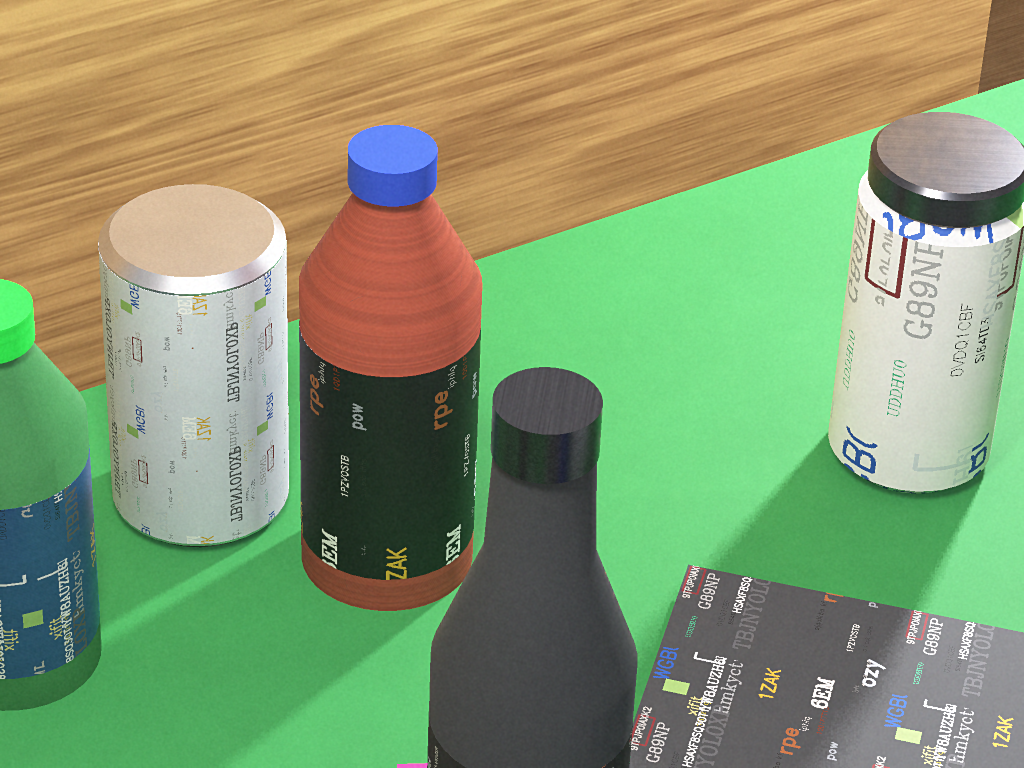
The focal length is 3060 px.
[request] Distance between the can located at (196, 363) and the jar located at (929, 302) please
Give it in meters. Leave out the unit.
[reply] 0.265
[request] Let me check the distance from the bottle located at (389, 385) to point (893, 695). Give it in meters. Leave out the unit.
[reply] 0.206
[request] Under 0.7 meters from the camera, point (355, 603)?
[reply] nope
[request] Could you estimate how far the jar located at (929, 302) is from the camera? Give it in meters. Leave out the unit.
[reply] 1.108
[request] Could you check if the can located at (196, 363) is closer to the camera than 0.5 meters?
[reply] nope
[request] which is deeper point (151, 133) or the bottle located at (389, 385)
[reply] point (151, 133)
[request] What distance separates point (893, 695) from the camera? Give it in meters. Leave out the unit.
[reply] 1.065
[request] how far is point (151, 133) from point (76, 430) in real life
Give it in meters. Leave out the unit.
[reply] 0.314
